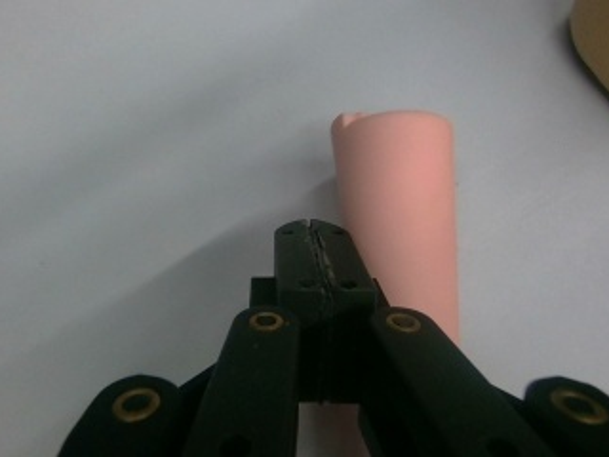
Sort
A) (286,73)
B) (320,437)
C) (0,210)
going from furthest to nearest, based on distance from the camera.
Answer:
(286,73) → (0,210) → (320,437)

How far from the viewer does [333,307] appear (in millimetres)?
75

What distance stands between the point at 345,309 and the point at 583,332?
93mm

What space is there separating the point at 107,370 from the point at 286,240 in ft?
0.213

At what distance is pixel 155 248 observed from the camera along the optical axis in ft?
0.393

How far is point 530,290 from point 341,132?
3.13 inches

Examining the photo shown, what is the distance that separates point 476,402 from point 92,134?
12.6 centimetres

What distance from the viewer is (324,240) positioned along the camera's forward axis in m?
0.091

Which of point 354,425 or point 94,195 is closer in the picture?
point 354,425

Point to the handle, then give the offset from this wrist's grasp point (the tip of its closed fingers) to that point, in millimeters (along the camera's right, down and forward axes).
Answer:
[402, 200], offset (21, -14, -20)

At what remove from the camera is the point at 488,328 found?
0.125 meters

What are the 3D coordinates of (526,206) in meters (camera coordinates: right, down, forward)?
(0.070, -0.007, 0.137)

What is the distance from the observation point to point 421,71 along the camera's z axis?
0.480 ft

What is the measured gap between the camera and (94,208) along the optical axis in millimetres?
120

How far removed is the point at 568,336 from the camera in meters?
0.128

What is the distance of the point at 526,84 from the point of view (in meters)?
0.150

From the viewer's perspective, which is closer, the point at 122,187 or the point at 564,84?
the point at 122,187

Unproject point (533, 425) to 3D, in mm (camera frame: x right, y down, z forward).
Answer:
(31, 27, 58)
